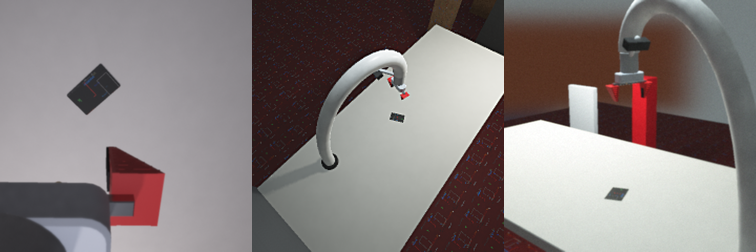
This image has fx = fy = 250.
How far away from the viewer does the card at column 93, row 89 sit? roughly 445 millimetres
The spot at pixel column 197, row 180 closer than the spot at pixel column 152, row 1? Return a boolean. false
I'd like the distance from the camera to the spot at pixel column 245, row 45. roughly 435 millimetres
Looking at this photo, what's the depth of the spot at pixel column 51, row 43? roughly 407 millimetres
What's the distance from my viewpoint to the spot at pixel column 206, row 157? roughly 523 millimetres
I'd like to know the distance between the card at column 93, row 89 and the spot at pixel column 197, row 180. roughly 294 millimetres
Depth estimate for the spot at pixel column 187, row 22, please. roughly 412 millimetres
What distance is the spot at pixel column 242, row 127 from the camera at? roughly 500 millimetres
